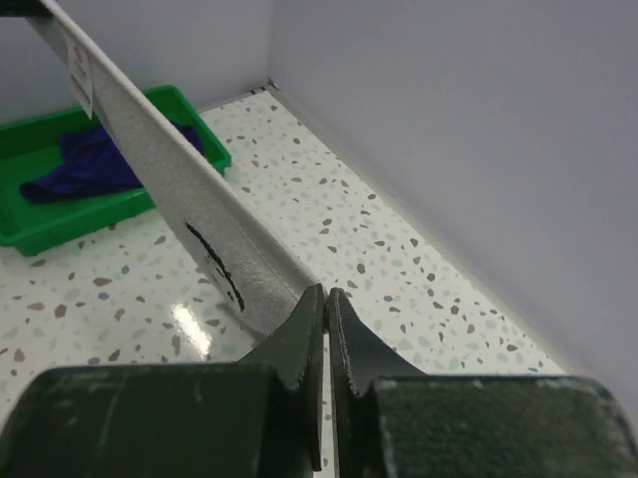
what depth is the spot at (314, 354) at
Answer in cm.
8.8 centimeters.

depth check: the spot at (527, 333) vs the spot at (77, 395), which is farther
The spot at (527, 333) is the farther one.

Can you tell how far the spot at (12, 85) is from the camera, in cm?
The depth is 66.8 centimeters.

